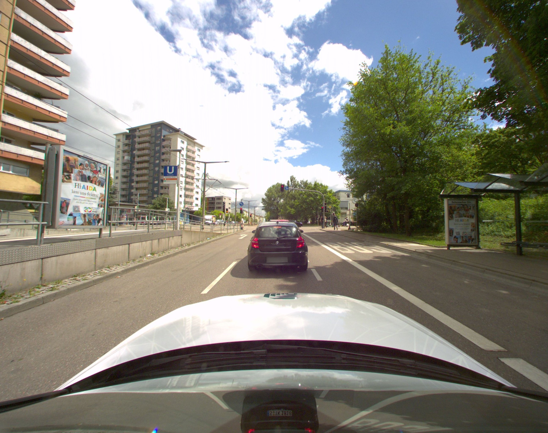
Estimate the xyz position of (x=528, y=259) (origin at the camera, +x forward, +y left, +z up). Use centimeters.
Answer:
(659, -804, -140)

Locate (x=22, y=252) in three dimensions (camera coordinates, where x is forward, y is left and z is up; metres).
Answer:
(3.88, 4.82, -0.69)

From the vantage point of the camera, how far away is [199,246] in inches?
437

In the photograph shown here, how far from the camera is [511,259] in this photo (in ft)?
21.7

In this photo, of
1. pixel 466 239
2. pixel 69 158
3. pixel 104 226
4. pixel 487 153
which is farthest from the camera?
pixel 487 153

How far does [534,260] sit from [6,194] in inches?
1538

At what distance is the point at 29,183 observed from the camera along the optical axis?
2192cm

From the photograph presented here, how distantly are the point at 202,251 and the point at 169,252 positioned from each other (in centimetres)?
137

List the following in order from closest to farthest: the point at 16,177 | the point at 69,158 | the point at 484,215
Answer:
the point at 69,158, the point at 484,215, the point at 16,177

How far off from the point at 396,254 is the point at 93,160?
34.8 feet

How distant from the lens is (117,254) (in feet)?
20.4

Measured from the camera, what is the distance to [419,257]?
7.85 metres

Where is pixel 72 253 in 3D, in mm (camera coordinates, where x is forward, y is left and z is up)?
(4863, 4874, -897)

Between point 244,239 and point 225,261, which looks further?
point 244,239

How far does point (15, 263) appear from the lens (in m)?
3.79

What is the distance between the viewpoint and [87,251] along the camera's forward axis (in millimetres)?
5224

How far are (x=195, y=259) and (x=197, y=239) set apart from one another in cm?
519

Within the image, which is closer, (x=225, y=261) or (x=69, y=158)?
(x=69, y=158)

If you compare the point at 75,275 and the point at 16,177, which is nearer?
the point at 75,275

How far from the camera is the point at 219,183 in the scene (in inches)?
1216

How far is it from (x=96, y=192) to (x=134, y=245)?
2.10 metres

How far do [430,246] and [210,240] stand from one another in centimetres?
1224

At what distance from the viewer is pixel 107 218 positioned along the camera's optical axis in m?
5.94
